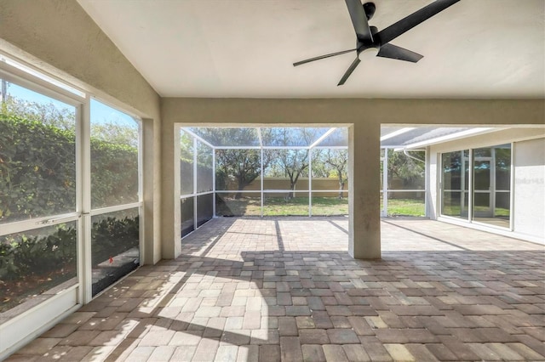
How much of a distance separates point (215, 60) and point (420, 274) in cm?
388

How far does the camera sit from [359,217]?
3.71 meters

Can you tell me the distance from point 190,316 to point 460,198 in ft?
24.7

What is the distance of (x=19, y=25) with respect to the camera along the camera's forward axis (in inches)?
59.2

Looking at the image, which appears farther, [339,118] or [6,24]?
[339,118]

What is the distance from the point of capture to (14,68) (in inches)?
66.9

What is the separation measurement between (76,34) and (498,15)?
3.83m

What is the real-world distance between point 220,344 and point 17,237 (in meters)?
1.78

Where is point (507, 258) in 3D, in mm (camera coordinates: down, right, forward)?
(1276, 3841, 3664)

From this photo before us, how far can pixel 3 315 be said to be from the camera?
165 centimetres

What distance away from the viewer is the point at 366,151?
3701 mm

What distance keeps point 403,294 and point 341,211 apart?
5986 millimetres

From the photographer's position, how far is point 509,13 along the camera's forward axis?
2.05 meters

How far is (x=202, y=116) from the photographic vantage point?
12.0 ft

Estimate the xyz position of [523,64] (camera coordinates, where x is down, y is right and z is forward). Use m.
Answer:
(-1.46, 3.13, 2.79)

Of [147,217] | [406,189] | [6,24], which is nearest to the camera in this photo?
[6,24]

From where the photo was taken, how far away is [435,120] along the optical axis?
3.65 meters

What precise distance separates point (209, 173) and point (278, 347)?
247 inches

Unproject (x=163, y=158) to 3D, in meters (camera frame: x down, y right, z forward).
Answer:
(-0.37, -1.79, 3.70)

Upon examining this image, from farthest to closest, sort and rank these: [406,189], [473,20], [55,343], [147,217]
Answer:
[406,189]
[147,217]
[473,20]
[55,343]

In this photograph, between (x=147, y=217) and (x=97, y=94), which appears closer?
(x=97, y=94)

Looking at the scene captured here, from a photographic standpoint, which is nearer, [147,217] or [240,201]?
[147,217]

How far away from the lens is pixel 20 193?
5.76 feet
